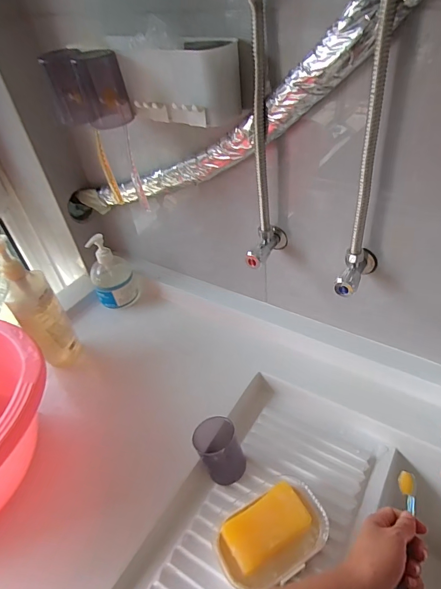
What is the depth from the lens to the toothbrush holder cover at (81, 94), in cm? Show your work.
Edge pixels: (72, 48), (99, 130)
True span across the line of sight ≈ 11.8 cm
Apparent span = √((99 - 72)² + (130 - 48)²) = 86 px
Focal length ≈ 370 px
Depth = focal length · true span / apparent span = 370 · 11.8 / 86 = 50.8 cm
